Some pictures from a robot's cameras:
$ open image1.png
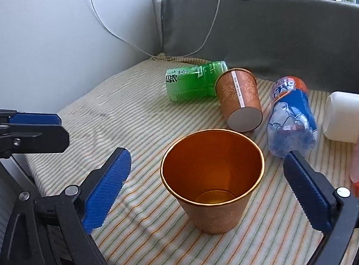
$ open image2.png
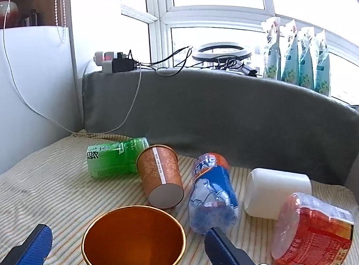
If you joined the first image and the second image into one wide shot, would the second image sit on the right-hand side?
Yes
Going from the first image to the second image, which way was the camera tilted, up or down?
Up
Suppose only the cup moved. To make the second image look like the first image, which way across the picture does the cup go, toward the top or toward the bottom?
Toward the top
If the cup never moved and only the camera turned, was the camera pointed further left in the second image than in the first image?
No
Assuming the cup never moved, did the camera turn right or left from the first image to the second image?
Right
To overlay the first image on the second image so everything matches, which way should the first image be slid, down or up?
Down
